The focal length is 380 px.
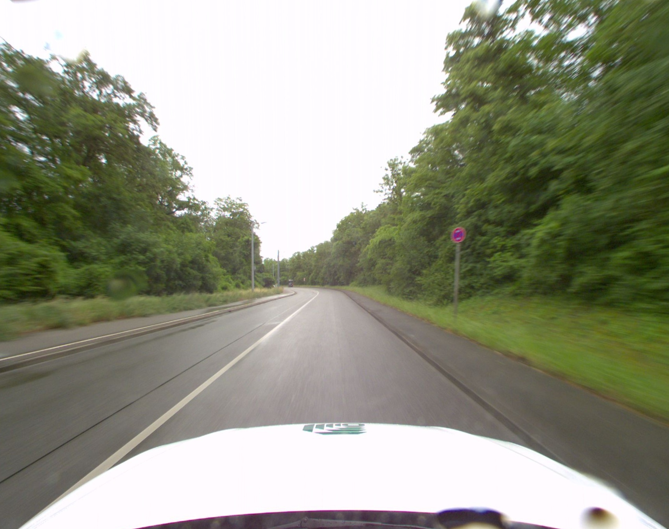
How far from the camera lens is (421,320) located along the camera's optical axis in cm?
1212

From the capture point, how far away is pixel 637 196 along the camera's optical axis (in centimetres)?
790

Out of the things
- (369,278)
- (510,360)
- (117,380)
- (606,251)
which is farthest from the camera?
(369,278)

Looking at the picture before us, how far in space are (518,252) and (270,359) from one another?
11.9m

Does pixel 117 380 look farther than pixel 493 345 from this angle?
No

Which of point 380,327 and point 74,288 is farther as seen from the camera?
point 74,288

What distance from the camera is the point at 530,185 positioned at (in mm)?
14942

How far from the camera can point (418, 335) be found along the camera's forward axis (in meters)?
9.71

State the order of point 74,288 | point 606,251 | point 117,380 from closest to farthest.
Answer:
point 117,380
point 606,251
point 74,288

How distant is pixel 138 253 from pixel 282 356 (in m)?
18.4

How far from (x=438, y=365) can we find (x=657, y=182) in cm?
650

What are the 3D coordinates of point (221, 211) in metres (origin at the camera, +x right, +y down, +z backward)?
(-21.23, -9.66, -70.89)

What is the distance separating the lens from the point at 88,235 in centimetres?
2226

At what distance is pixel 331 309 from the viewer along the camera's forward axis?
20554mm

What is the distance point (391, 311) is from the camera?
1702 cm

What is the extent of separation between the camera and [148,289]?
23505 millimetres

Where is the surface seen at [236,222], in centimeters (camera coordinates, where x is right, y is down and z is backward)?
(-1816, -750, -7011)

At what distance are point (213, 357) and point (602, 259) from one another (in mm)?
10094

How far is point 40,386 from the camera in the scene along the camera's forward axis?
5.65 meters

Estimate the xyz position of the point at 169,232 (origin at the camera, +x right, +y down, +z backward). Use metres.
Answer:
(-13.80, -2.62, -31.65)

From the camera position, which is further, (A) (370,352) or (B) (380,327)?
(B) (380,327)

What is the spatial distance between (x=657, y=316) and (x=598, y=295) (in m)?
2.70

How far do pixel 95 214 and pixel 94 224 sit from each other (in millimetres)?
1447
